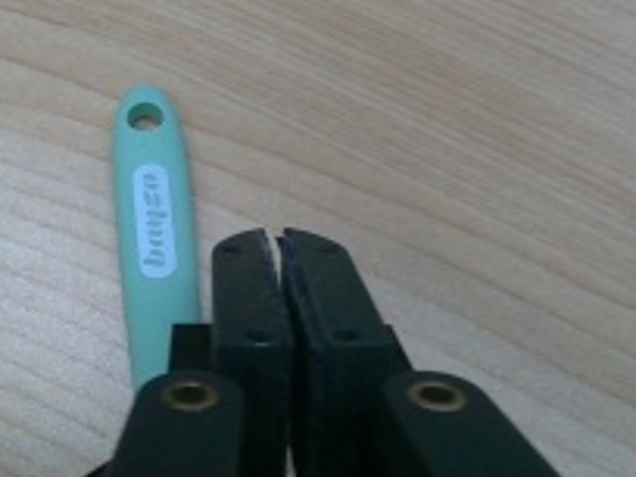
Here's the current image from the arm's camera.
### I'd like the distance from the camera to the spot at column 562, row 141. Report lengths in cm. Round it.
The camera is 16 centimeters from the spot at column 562, row 141.

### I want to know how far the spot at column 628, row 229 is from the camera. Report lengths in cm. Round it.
Roughly 15 centimeters from the viewpoint.

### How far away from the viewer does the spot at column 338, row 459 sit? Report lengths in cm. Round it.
Approximately 8 centimeters.

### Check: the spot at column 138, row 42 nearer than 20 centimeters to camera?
yes

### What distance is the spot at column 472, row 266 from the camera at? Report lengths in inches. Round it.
About 6 inches.

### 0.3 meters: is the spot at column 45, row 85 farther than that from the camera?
no

